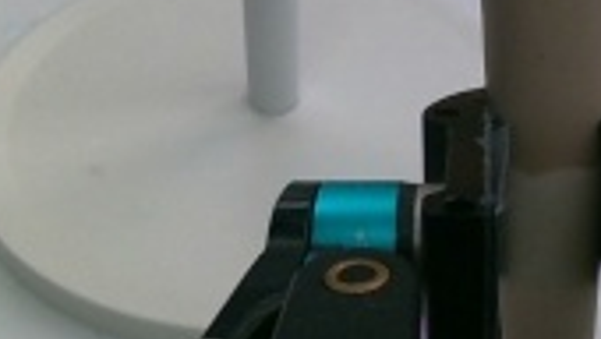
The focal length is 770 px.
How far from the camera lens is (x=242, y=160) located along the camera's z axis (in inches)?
11.10

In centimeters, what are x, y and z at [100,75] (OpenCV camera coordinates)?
(-7.3, -3.6, 31.5)

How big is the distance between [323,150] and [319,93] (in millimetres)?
32

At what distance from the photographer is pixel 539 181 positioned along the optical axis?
0.084 m

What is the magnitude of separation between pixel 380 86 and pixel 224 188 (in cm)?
7.9

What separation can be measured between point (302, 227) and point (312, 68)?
240 millimetres

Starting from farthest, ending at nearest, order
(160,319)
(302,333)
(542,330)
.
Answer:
(160,319)
(542,330)
(302,333)

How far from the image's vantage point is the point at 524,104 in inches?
3.07

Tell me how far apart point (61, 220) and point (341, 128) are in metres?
0.098

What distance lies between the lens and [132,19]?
341 millimetres

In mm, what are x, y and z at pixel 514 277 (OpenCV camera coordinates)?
(26, 13, 93)

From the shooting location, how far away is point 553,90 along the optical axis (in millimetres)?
75

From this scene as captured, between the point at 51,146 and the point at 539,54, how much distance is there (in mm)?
239

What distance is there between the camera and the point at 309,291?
0.071 metres

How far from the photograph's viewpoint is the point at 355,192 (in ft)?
0.280

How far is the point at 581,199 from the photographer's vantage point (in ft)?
0.277

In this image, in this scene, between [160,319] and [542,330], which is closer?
[542,330]

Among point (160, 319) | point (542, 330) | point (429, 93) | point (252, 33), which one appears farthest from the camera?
point (429, 93)

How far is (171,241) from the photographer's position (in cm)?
25.7

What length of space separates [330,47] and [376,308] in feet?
0.881

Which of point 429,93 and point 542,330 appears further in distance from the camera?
point 429,93

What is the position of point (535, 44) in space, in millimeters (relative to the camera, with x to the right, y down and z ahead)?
(23, -12, 73)
